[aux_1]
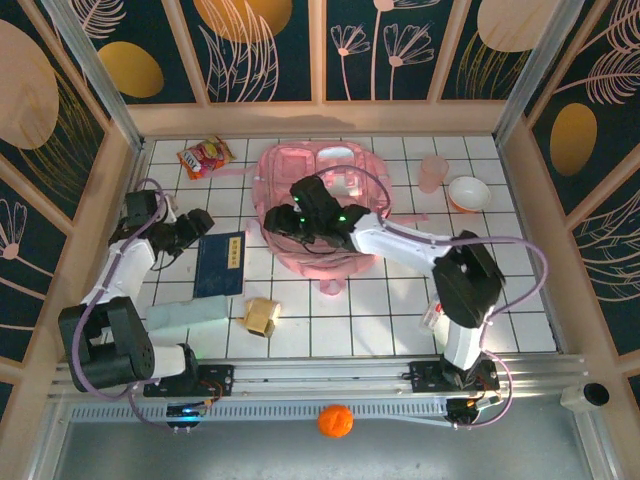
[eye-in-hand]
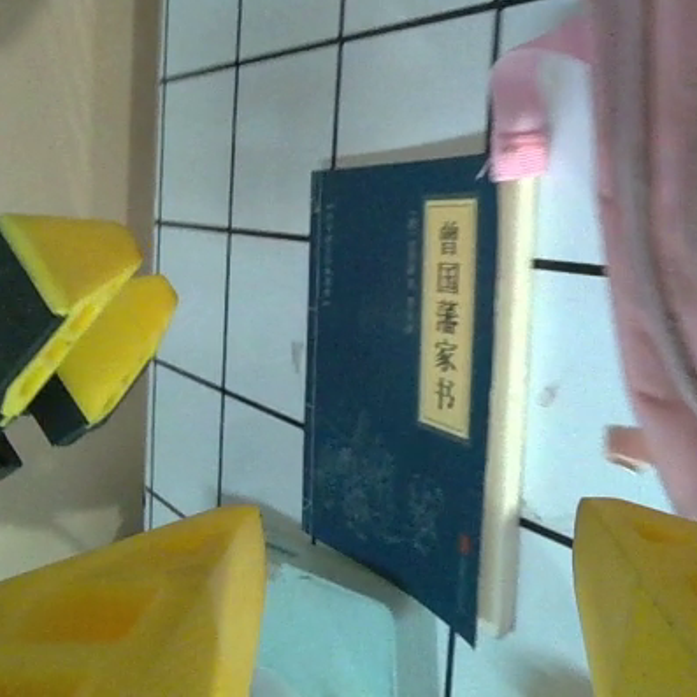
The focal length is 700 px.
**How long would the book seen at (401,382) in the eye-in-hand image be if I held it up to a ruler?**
18.4 cm

